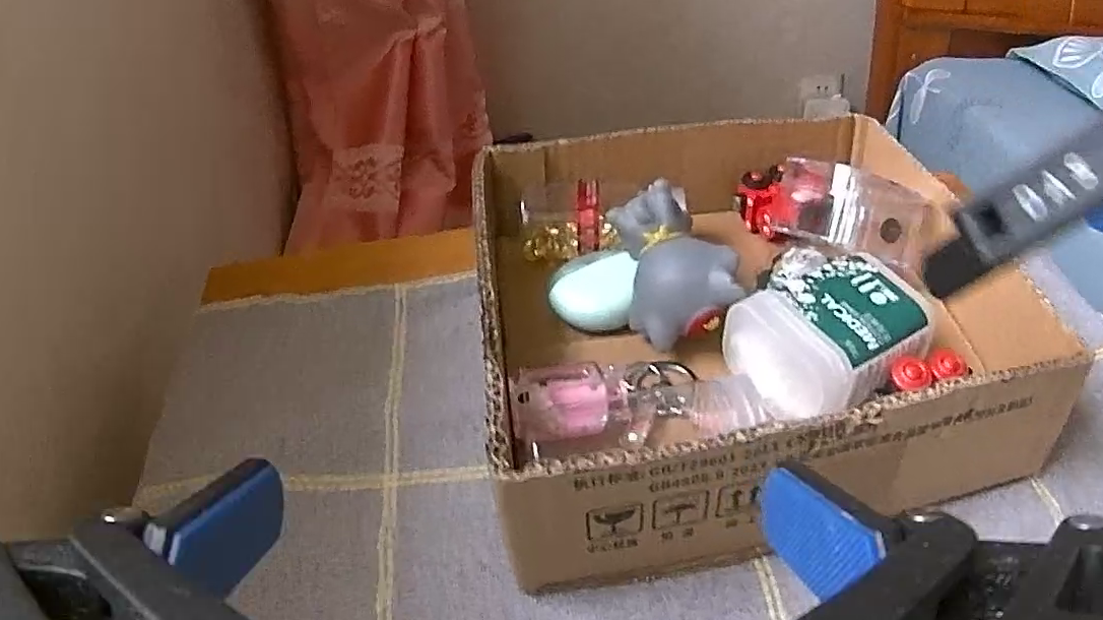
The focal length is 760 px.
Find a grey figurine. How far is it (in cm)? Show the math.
Position in the image: (687, 282)
Edges: (625, 204), (709, 329)
Span in the image = sqrt((709 - 625)**2 + (329 - 204)**2) = 151 px
True span ~ 7.3 cm
Depth = focal length * true span / span in the image = 760 * 7.3 / 151 = 36.7 cm
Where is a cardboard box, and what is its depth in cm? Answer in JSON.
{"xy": [608, 516], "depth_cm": 25.6}
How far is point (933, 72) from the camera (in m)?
0.98
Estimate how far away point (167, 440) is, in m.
0.36
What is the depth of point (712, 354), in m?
0.36
